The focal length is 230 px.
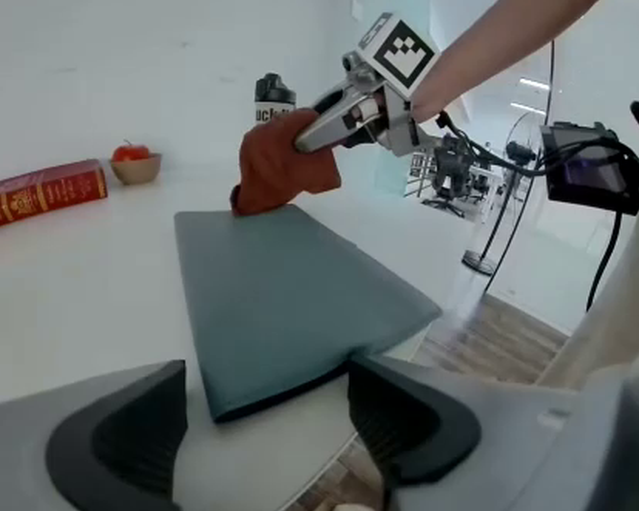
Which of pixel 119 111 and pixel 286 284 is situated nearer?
pixel 286 284

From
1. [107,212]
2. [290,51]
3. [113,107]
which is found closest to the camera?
[107,212]

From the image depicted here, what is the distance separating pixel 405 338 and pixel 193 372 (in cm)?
12.9

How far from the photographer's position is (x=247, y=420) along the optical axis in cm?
8.9

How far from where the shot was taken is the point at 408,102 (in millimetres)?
225

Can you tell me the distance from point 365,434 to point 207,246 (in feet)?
0.597

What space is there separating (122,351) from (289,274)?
0.108 meters

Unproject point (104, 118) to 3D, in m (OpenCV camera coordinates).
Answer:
(-0.434, -0.300, 0.311)

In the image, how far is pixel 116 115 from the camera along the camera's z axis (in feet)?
1.077

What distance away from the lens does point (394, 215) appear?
1.269 feet

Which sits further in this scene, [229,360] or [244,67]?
[244,67]

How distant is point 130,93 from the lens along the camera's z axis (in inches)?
13.02

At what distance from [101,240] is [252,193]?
188 millimetres

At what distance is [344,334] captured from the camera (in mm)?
128

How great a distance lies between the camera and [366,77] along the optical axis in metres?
0.221

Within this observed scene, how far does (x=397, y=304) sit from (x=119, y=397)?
0.530ft

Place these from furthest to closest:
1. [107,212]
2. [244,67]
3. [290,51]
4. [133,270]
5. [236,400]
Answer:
[290,51] > [244,67] > [107,212] > [133,270] > [236,400]

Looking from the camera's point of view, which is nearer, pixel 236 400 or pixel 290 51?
pixel 236 400

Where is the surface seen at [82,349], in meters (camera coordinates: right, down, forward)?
(-0.132, 0.057, 0.085)

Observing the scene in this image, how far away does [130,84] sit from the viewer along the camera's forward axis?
1.055ft

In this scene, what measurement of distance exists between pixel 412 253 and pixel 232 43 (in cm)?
65.9

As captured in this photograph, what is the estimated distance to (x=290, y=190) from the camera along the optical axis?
0.293 m

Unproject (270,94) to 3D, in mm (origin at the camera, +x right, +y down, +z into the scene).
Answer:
(-81, -315, 394)
